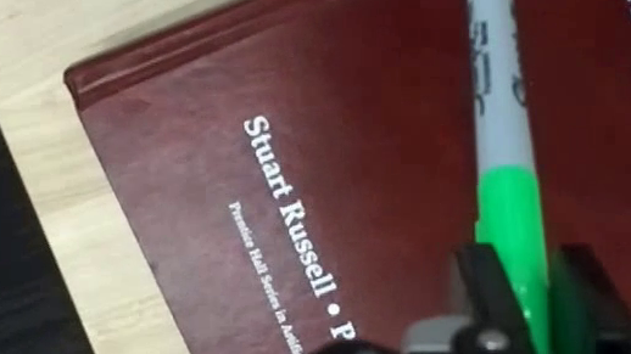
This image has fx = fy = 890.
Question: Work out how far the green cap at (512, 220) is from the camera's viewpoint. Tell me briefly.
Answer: 6.8 inches.

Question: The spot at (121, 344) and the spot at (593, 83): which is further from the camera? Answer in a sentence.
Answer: It would be the spot at (121, 344).

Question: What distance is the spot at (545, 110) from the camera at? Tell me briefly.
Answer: Close to 11.3 inches.

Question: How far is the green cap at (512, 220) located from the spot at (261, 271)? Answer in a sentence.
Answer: The distance is about 5.5 inches.

